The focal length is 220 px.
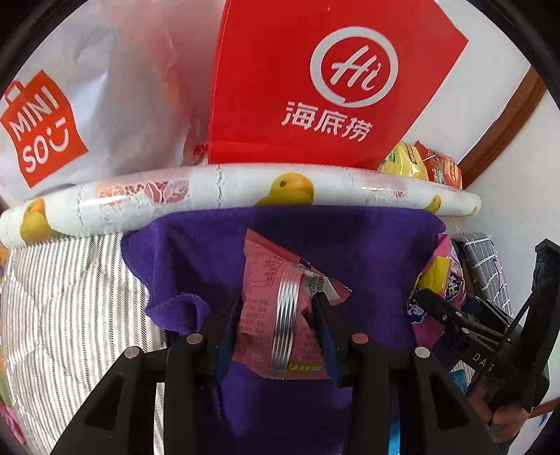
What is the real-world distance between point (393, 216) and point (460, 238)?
7.57 inches

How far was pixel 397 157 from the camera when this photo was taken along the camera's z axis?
28.4 cm

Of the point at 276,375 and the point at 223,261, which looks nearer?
the point at 276,375

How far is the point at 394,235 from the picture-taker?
24.0cm

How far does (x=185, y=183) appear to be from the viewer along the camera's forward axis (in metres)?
0.15

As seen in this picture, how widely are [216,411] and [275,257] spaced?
120 millimetres

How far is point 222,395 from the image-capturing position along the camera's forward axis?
126 millimetres

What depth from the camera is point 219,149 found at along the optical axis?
192 mm

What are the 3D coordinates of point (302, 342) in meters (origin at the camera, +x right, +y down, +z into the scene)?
(0.013, 0.049, 0.098)

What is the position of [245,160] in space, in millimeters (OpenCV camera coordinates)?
(-31, -86, 210)

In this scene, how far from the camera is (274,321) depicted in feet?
0.32

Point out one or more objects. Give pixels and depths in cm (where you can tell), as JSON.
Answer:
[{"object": "rumpled purple cloth", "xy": [368, 245], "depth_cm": 22.9}, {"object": "striped bedcover", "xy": [70, 297]}]

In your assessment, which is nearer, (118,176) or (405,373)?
(405,373)

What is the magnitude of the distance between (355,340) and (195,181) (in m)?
0.14

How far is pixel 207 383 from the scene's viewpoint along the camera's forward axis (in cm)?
6.2

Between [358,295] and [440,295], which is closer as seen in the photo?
[440,295]

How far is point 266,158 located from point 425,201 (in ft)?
0.74

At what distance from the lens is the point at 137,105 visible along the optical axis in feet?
0.36
